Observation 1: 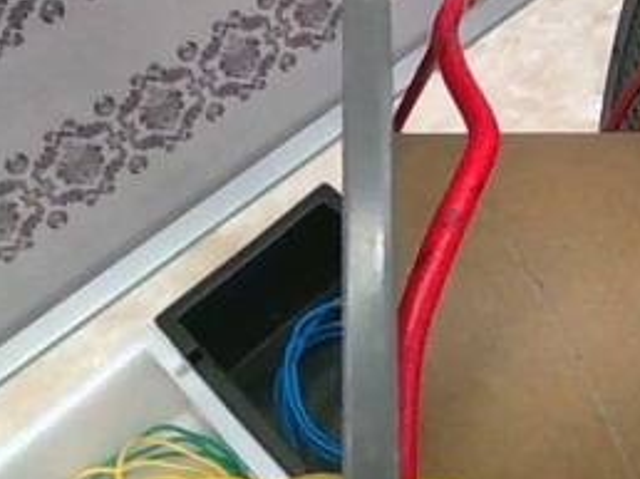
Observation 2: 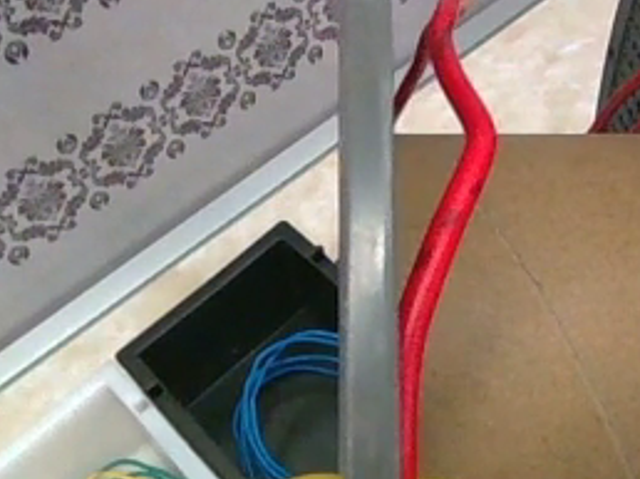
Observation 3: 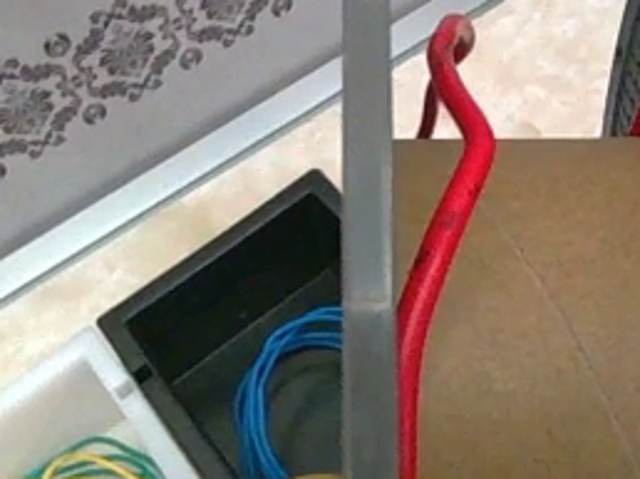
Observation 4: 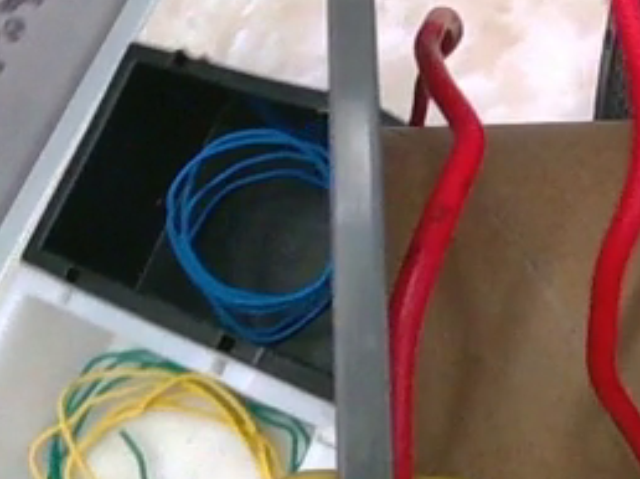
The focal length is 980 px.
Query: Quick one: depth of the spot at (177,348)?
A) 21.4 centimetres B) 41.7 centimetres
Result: B
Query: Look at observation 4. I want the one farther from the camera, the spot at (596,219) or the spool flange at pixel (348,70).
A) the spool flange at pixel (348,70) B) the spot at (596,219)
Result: B
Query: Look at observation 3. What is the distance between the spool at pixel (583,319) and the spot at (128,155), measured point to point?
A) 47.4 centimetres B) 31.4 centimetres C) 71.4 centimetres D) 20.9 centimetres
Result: A
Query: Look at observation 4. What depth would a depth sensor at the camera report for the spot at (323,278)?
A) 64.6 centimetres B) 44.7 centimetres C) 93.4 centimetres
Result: B
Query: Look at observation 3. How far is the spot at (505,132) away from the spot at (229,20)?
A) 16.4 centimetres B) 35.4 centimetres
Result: A
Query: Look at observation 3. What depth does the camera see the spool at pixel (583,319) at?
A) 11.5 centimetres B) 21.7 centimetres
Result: A
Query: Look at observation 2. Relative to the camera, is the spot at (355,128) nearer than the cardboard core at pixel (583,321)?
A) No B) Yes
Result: B
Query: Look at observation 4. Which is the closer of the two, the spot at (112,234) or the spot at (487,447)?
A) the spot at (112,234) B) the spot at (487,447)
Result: B
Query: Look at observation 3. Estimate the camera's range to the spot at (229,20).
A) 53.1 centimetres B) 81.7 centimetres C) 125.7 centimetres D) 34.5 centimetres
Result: A
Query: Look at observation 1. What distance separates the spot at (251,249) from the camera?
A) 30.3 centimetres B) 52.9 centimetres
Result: B
